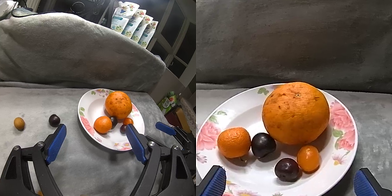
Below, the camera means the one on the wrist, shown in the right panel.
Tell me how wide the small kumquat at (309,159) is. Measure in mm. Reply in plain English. Width-wise, the small kumquat at (309,159) comes in at 23 mm.
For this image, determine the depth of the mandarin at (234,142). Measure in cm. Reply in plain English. In camera coordinates, the mandarin at (234,142) has a depth of 18.6 cm.
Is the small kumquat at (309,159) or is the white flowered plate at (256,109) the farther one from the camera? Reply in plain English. Ranking the small kumquat at (309,159) and the white flowered plate at (256,109) by depth, the farther comes out as the white flowered plate.
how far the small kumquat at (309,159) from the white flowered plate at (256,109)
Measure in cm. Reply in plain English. In the real scene, the small kumquat at (309,159) and the white flowered plate at (256,109) are separated by 11.2 cm, point to point.
